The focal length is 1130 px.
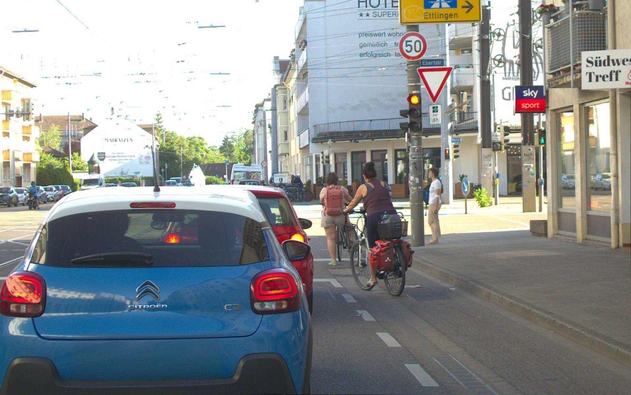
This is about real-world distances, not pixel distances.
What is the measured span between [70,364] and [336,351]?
482 cm

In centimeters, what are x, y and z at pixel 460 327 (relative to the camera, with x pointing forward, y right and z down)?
(1175, 154, 138)

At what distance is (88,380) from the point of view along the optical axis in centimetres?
555

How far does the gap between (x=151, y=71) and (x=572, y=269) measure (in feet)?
88.6

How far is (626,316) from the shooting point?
11.1 meters

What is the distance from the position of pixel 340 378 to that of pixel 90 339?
3526mm

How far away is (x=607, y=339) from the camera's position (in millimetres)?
9762

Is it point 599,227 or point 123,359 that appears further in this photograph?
point 599,227

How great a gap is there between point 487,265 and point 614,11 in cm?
505

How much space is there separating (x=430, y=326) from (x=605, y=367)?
3.14 m

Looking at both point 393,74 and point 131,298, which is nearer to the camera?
point 131,298

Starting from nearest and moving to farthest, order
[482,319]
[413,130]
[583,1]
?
[482,319] → [583,1] → [413,130]

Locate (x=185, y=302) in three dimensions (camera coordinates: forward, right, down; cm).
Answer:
(560, -64, 54)

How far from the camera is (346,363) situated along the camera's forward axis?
9442 mm

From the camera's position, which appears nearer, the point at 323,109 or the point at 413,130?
the point at 413,130

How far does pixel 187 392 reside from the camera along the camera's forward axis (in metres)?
5.48

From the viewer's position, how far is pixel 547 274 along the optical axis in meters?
15.7

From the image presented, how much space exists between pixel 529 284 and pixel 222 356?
960cm

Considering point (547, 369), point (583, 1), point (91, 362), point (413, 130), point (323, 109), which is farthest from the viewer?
point (323, 109)

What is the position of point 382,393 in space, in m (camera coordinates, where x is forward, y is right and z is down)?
(8.15, 0.50, 1.44)

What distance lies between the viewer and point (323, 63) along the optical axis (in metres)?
74.0

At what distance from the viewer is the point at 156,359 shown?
219 inches

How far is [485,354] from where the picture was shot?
9976 millimetres
